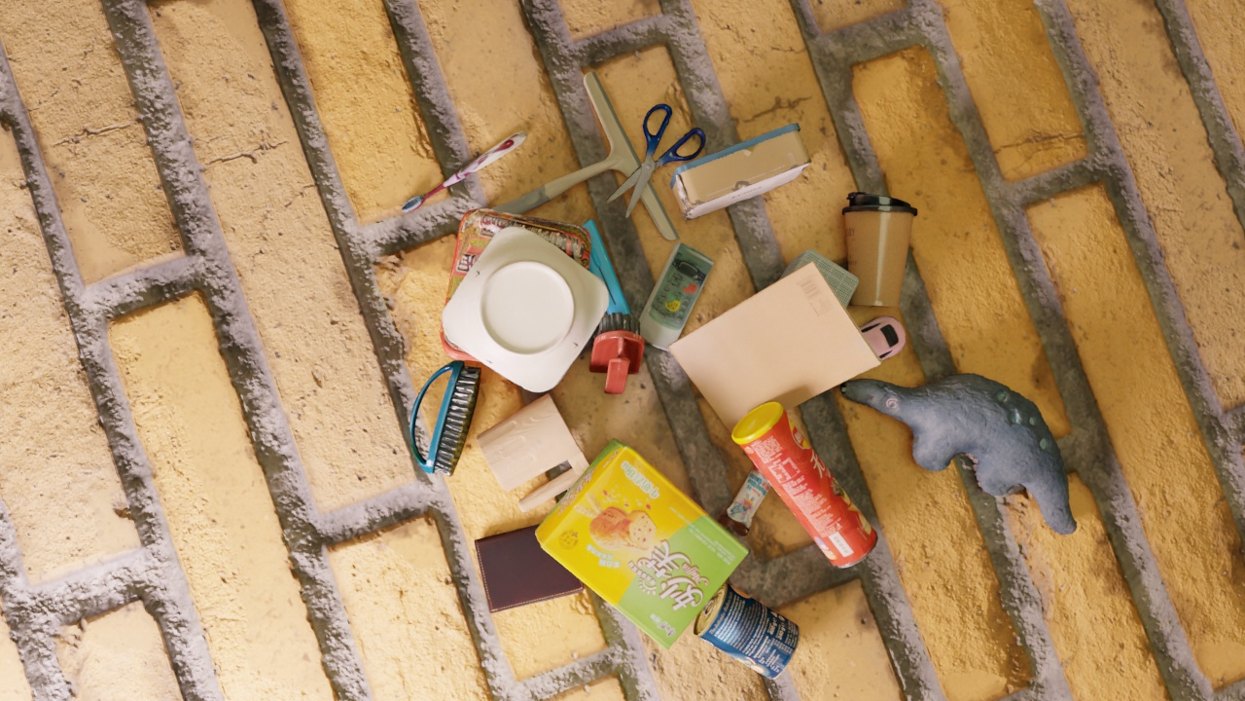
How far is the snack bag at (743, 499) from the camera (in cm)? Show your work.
Edge pixels: (763, 476), (731, 531)
Real span parallel to the image plane ≈ 8.2 cm
Span in pixels = √((763 − 731)² + (531 − 476)²) = 64 px
Focal length ≈ 890 px
Distance from the camera = focal length × real span ÷ span in pixels = 890 × 8.2 ÷ 64 = 114.0 cm
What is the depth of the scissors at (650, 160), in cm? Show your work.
Edge pixels: (696, 127), (629, 215)
Real span parallel to the image plane ≈ 14.2 cm
Span in pixels = √((696 − 629)² + (215 − 127)²) = 111 px
Distance from the camera = focal length × real span ÷ span in pixels = 890 × 14.2 ÷ 111 = 113.9 cm
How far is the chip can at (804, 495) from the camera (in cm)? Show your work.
Edge pixels: (749, 412), (865, 557)
Real span parallel to the image plane ≈ 22.8 cm
Span in pixels = √((865 − 749)² + (557 − 412)²) = 186 px
Distance from the camera = focal length × real span ÷ span in pixels = 890 × 22.8 ÷ 186 = 109.1 cm
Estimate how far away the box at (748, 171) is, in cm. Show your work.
Edge pixels: (675, 195), (805, 146)
Real span parallel to the image plane ≈ 17.6 cm
Span in pixels = √((805 − 675)² + (195 − 146)²) = 139 px
Distance from the camera = focal length × real span ÷ span in pixels = 890 × 17.6 ÷ 139 = 112.7 cm
